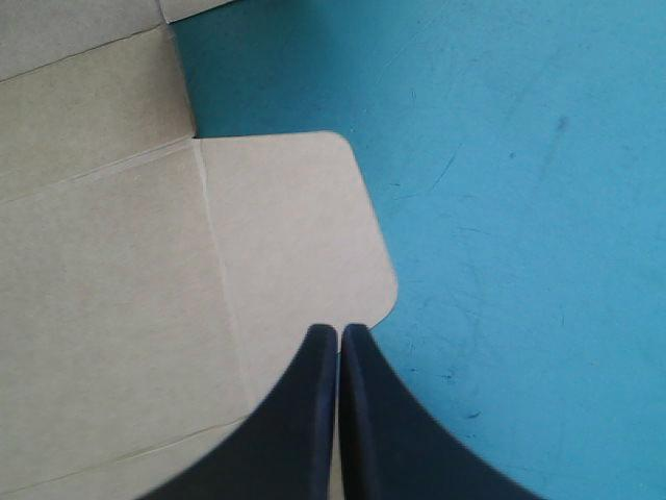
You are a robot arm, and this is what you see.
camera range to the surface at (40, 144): 36cm.
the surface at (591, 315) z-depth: 29cm.
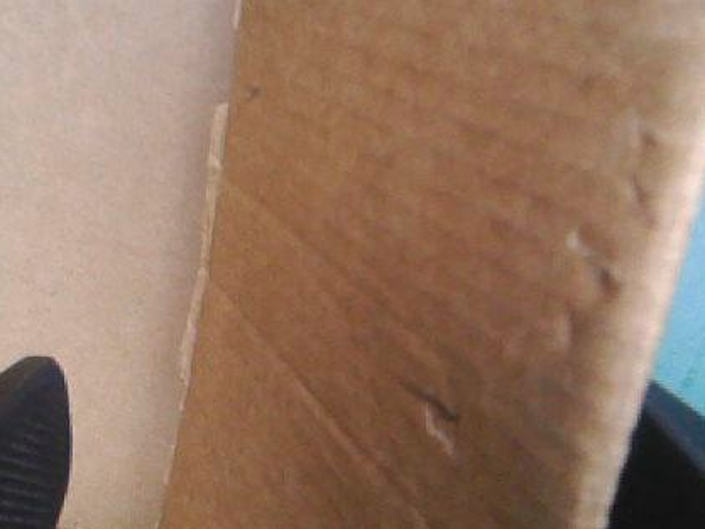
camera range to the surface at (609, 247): 8cm.
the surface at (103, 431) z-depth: 21cm.
